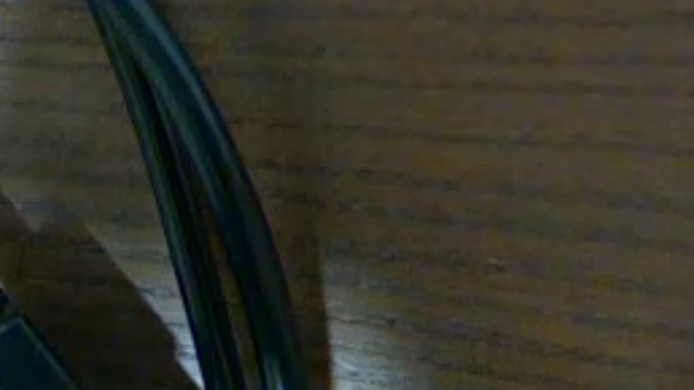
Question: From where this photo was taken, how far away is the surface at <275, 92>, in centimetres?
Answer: 9.1 cm

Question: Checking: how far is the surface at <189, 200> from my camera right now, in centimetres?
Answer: 9.2 cm

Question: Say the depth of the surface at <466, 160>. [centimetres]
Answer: 9.3 cm

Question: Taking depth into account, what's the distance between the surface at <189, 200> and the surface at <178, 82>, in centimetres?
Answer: 1.2 cm

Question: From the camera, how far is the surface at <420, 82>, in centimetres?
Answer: 9.1 cm

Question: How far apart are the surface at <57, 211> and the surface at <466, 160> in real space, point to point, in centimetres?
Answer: 4.3 cm

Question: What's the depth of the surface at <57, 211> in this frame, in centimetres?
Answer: 9.3 cm

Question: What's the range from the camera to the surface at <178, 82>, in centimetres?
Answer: 8.8 cm

